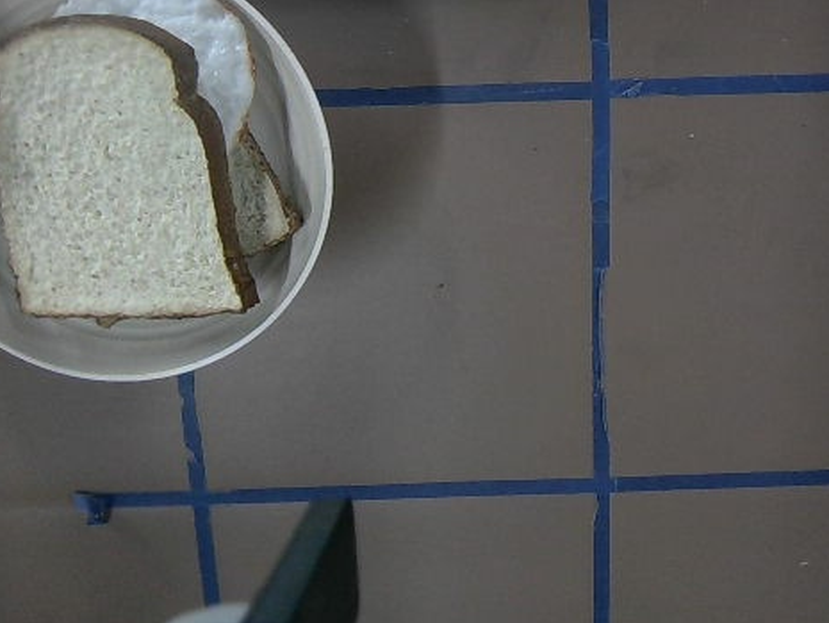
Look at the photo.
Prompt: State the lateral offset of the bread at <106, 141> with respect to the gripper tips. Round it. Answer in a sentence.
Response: The side-to-side move that centers the gripper on the bread at <106, 141> is 0.19 m left.

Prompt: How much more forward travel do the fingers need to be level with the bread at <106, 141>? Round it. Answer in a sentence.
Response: To be level with the bread at <106, 141>, the gripper must still advance 0.19 m.

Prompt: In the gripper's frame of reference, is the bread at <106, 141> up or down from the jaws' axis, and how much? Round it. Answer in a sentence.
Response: Looking through the wrist camera, the vertical separation between the gripper's forward line and the bread at <106, 141> is 0.07 m up.

